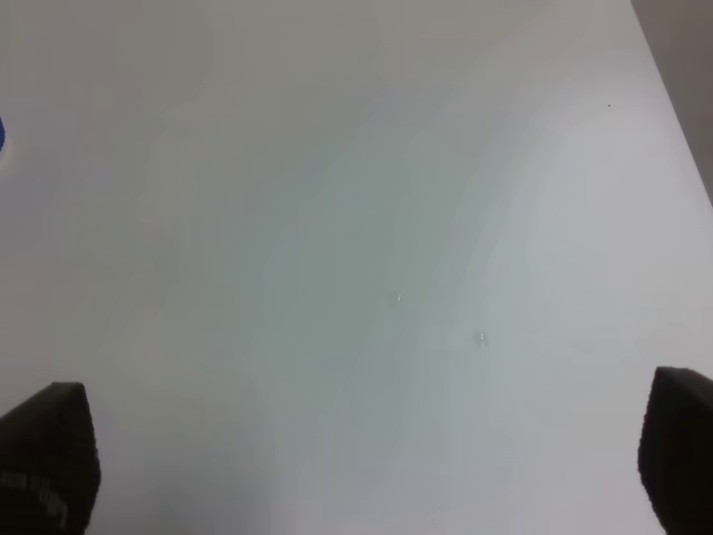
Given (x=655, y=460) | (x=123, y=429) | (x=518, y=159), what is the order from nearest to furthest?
(x=655, y=460) < (x=123, y=429) < (x=518, y=159)

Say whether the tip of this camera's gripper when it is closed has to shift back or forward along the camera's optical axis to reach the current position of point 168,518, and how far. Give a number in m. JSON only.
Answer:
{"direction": "forward", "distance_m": 0.192}

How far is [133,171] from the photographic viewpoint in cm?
39.0

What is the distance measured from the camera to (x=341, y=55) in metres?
0.461

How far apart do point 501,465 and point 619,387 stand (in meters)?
0.088

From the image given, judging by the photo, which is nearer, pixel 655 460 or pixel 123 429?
pixel 655 460

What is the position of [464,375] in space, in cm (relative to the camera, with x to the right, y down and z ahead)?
(5.8, 5.9, 37.3)

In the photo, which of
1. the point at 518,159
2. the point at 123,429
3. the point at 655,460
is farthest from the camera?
the point at 518,159

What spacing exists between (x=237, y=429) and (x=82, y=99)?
8.59 inches

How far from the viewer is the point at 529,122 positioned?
1.536 feet

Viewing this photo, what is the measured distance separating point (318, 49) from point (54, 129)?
0.175 metres

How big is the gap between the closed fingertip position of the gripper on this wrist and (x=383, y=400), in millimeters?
240

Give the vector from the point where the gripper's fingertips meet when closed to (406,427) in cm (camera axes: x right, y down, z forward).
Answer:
(2.2, 5.3, 23.2)

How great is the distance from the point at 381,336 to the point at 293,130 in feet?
0.469

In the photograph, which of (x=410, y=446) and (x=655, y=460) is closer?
(x=655, y=460)

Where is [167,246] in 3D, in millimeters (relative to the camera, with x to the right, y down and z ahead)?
(-105, -12, 372)

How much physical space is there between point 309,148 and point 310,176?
0.021 meters

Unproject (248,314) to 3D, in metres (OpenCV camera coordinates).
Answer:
(-0.059, 0.025, 0.364)

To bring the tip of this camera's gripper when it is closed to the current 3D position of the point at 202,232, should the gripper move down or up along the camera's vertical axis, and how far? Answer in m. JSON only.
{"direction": "up", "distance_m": 0.050}

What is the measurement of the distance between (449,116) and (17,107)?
0.264 meters

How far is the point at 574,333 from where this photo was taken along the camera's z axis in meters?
0.399

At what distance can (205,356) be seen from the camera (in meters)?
0.350

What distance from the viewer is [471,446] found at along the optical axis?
35.5cm

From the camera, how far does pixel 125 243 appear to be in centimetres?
36.9

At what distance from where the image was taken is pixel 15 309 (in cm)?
34.4

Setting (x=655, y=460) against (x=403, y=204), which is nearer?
(x=655, y=460)

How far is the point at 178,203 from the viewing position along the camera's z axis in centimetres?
38.5
